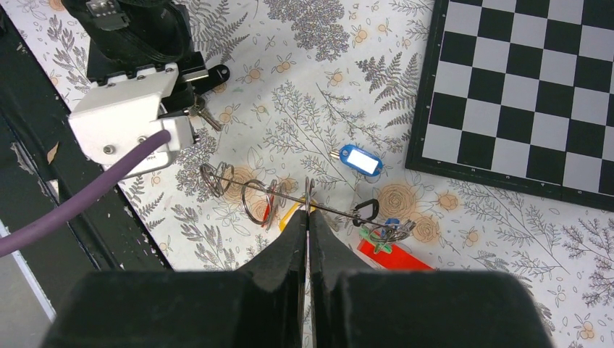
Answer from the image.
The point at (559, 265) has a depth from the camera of 325 millimetres.
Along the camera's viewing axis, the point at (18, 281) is 332 millimetres out.
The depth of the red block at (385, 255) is 320 millimetres.
